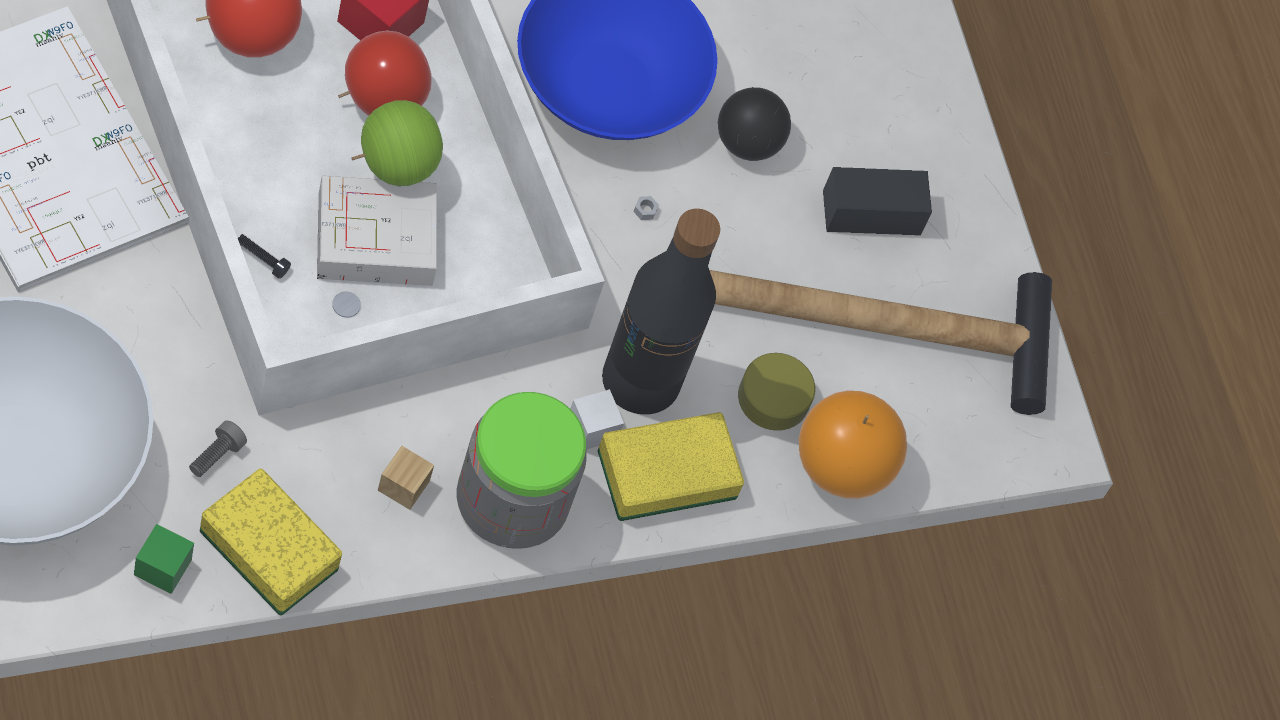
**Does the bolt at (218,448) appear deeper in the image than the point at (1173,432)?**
nope

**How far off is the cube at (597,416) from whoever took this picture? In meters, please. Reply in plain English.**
It's 2.6 meters away.

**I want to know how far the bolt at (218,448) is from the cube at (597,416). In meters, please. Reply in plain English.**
Just about 0.3 meters.

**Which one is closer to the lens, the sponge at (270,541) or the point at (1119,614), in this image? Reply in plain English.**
The sponge at (270,541) is closer.

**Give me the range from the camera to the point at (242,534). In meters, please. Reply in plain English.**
2.5 meters from the camera.

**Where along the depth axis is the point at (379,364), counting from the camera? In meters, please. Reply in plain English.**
I'd estimate 2.6 meters.

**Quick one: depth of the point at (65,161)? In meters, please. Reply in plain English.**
2.6 meters from the camera.

